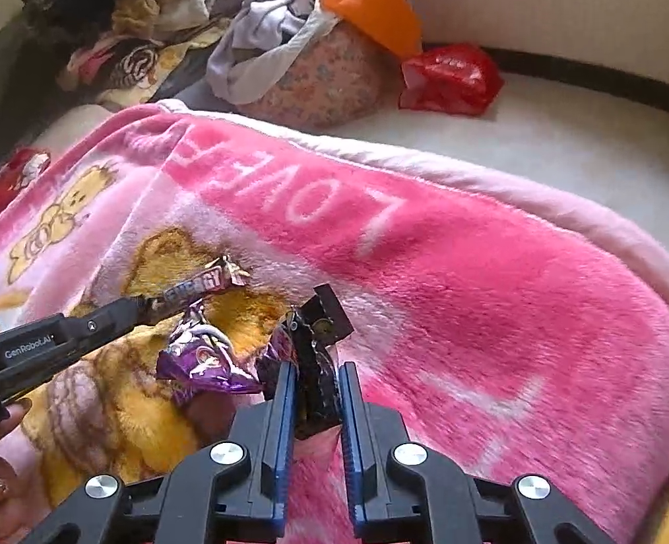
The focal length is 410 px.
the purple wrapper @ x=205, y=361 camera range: 17.7 centimetres
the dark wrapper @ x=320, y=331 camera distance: 11.5 centimetres
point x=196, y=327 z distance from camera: 19.0 centimetres
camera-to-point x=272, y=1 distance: 112.3 centimetres
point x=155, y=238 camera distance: 28.0 centimetres
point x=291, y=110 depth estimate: 127.8 centimetres
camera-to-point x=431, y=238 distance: 20.7 centimetres
